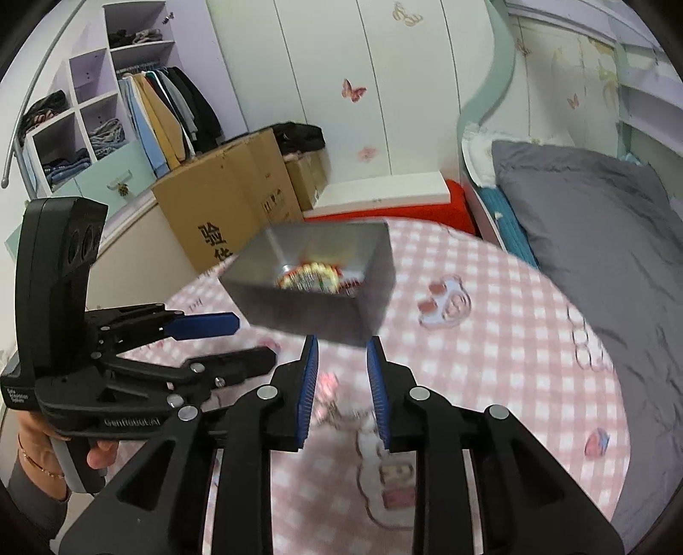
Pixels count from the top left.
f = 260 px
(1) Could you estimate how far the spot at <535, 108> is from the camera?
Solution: 33.0 inches
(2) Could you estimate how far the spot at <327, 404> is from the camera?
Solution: 7.3 inches
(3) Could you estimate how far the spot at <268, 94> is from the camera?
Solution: 43.6 inches
